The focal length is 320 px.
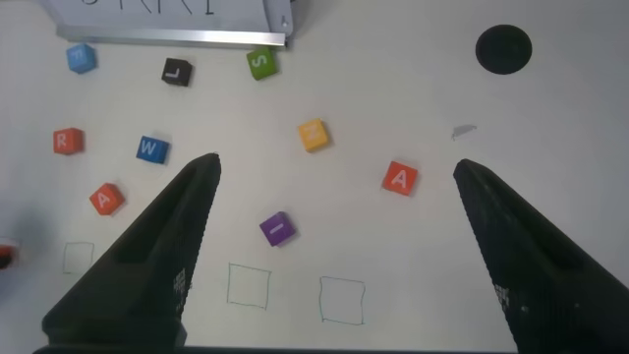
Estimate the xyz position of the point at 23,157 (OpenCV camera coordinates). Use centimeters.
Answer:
(-40.6, -3.2, 44.4)

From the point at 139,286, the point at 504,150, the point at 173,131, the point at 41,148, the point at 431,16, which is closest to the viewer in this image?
the point at 139,286

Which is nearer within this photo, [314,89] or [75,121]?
[314,89]

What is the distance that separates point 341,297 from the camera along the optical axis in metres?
0.358

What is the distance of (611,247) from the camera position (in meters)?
0.323

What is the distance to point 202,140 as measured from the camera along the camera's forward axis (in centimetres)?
40.4

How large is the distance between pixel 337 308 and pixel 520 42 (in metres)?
0.363

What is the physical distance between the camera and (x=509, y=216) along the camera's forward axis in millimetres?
89

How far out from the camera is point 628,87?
1.105ft

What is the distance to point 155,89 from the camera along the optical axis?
0.422m

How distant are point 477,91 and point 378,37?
13.0 centimetres

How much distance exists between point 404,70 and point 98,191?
406 mm

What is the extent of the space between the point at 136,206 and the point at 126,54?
0.687 ft

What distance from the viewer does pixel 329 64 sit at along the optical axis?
388 mm

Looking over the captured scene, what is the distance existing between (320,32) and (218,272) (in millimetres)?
318

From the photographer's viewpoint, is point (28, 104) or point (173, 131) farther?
point (28, 104)

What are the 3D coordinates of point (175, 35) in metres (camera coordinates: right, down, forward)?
(-0.175, -0.185, 0.405)

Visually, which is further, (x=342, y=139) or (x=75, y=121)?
(x=75, y=121)

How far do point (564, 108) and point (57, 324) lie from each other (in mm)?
443

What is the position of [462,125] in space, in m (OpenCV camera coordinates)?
(0.169, -0.062, 0.358)

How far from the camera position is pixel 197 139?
1.329ft

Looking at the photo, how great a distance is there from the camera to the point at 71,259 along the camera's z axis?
0.415m

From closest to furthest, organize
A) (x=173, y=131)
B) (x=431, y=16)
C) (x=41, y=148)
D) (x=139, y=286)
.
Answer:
(x=139, y=286) < (x=431, y=16) < (x=173, y=131) < (x=41, y=148)
